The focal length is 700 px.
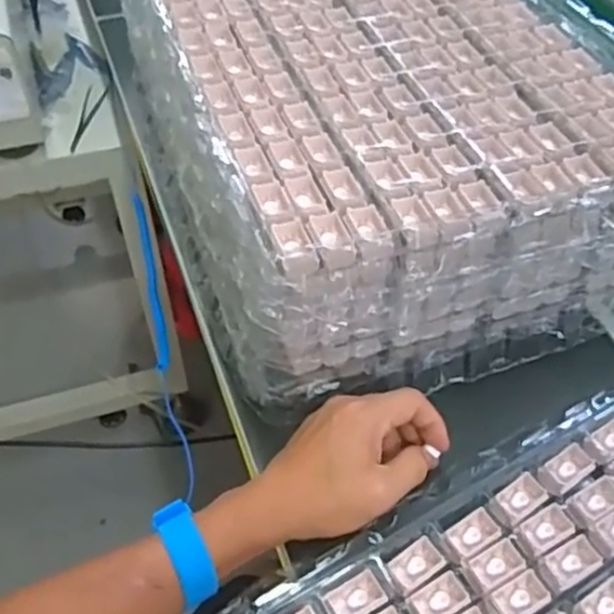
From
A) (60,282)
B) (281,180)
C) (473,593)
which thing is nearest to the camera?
(473,593)

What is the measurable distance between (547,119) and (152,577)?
1.331ft

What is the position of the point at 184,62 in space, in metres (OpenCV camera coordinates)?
(-0.095, -0.190, 0.558)

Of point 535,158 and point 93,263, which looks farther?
point 93,263

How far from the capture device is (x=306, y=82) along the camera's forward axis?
0.549 meters

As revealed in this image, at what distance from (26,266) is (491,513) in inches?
51.09

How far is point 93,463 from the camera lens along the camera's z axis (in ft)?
4.396

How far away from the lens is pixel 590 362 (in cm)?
54.8

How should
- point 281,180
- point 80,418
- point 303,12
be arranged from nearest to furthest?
1. point 281,180
2. point 303,12
3. point 80,418

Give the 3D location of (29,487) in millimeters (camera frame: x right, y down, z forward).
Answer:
(-517, 338, 1315)

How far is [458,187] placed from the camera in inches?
18.17

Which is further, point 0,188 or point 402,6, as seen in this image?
point 0,188

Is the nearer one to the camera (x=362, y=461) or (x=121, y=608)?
(x=121, y=608)

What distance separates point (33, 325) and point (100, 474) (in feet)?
1.130

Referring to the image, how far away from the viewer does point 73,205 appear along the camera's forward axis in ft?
5.211

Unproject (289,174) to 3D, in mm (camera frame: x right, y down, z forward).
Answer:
(-11, -88, 473)

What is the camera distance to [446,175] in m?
0.470

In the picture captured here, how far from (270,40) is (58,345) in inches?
40.19

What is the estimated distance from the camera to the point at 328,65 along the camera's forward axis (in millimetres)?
570

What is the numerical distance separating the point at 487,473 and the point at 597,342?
0.566ft

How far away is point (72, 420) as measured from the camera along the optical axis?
1.232m

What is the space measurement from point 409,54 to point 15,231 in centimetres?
110.6

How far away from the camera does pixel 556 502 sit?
45.1cm
